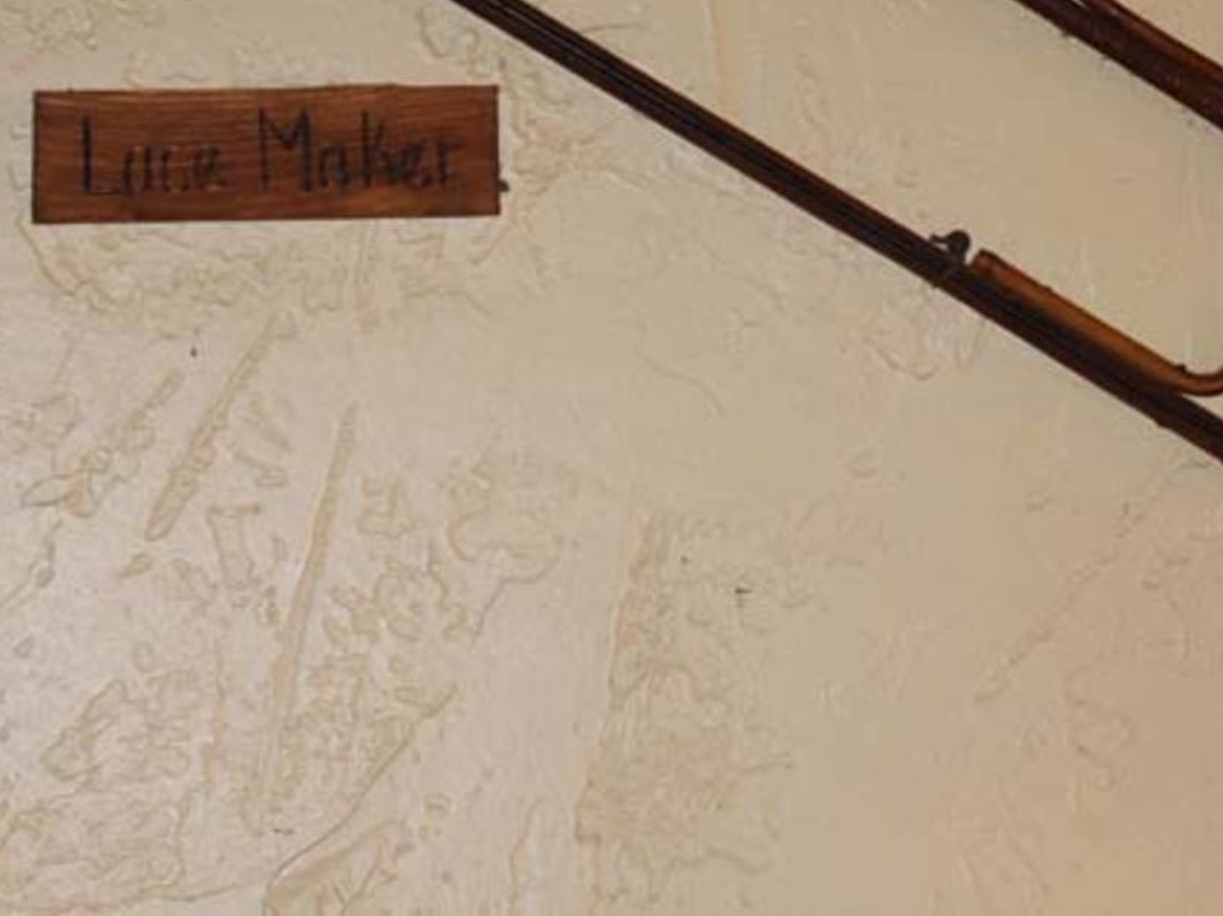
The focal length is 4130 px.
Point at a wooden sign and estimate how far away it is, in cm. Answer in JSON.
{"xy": [263, 155], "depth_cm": 115.0}
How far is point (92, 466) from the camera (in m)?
1.13
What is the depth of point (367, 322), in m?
1.16
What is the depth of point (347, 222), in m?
1.16
